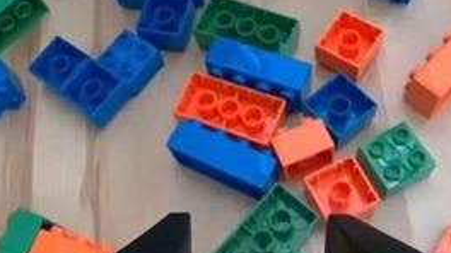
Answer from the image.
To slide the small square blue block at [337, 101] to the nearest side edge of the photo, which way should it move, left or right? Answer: right
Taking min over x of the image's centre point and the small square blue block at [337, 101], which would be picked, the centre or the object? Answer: the centre
